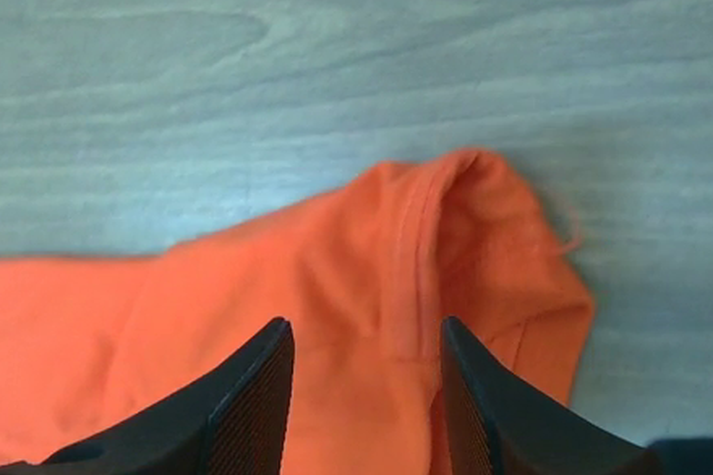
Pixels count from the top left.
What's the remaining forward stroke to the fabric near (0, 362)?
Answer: 50 mm.
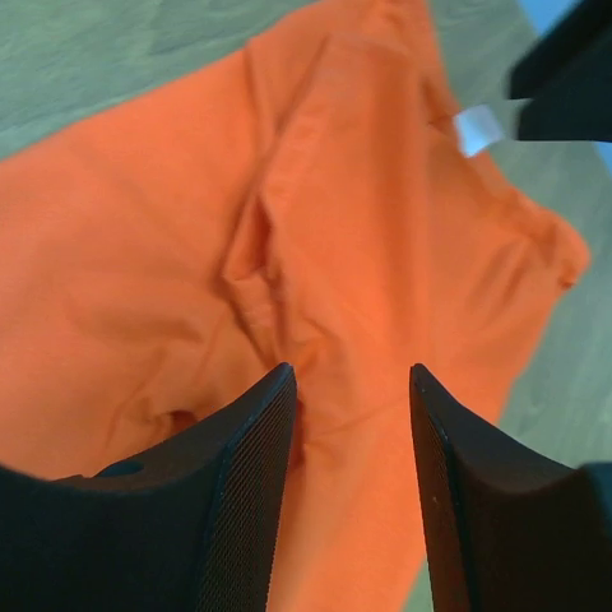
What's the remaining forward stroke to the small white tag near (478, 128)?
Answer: 193 mm.
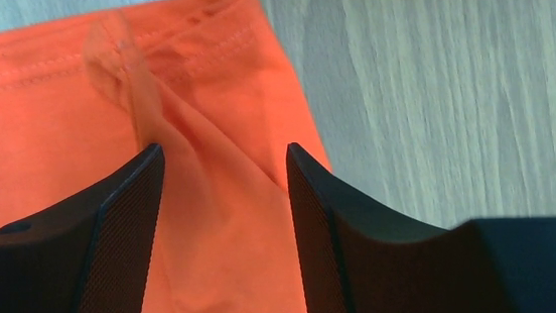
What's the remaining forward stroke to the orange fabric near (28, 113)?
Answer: 26 mm.
